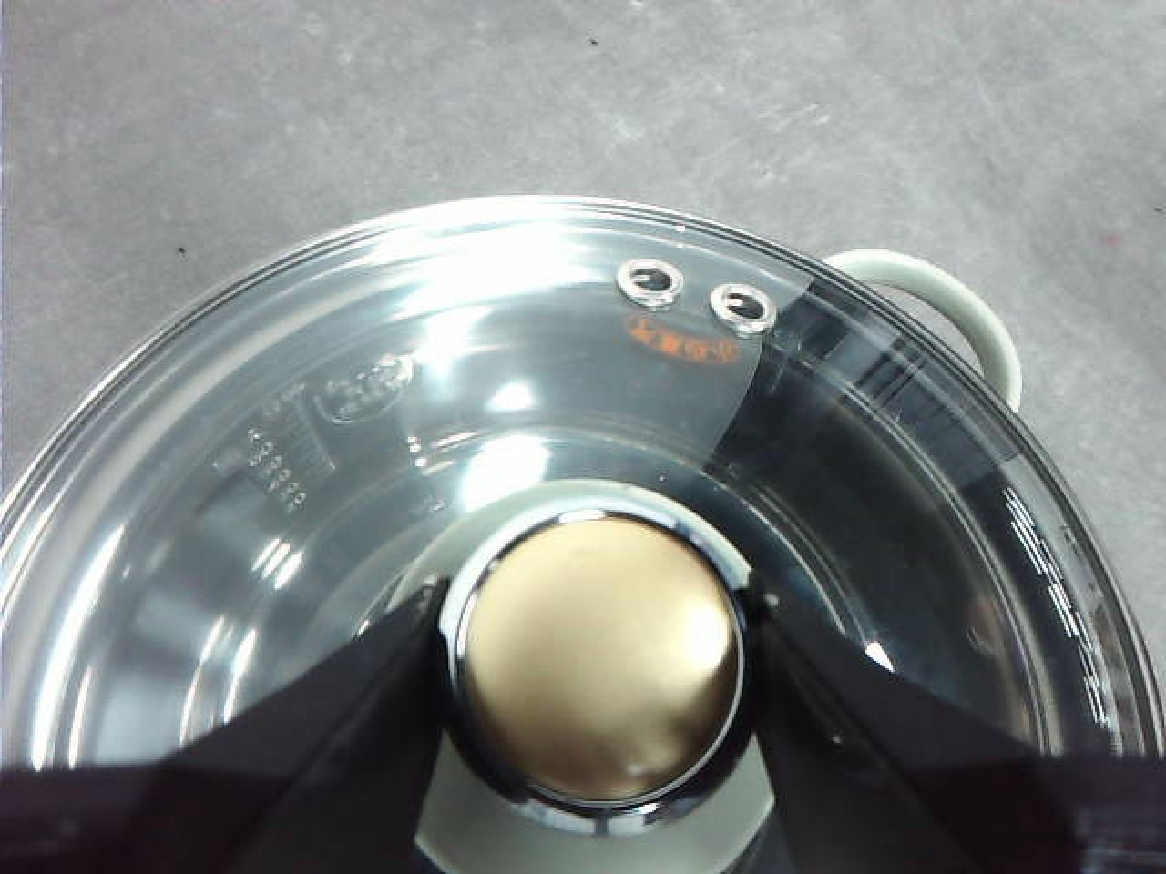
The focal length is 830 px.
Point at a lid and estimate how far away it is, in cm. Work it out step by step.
Pixel: (237, 501)
Endpoints: (19, 485), (1050, 471)
Size in the image = sqrt((1050 - 19)^2 + (485 - 471)^2) = 1031 px
Real size ≈ 23.3 cm
Distance from the camera = focal length * real size / size in the image = 830 * 23.3 / 1031 = 18.8 cm
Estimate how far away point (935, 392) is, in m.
0.210
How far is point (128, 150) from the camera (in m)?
0.379
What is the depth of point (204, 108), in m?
0.392
